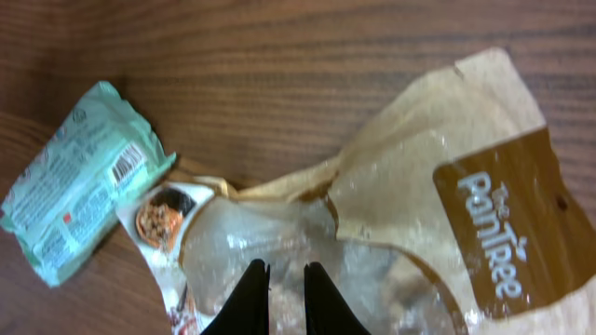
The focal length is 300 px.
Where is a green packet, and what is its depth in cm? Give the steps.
Location: (100, 163)
Endpoints: (21, 248), (140, 115)
Span in the image = √((140 − 21)² + (248 − 115)²) = 178 px
Real span ≈ 12.6 cm
Distance from the camera = focal length × real span ÷ span in the image = 300 × 12.6 ÷ 178 = 21.2 cm
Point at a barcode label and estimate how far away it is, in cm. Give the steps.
Location: (131, 158)
Endpoints: (111, 178), (139, 149)
Span in the image = √((139 − 111)² + (178 − 149)²) = 40 px
Real span ≈ 2.7 cm
Distance from the camera = focal length × real span ÷ span in the image = 300 × 2.7 ÷ 40 = 20.2 cm
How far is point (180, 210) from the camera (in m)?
0.169
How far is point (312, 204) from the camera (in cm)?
16.8
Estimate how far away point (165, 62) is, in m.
0.211
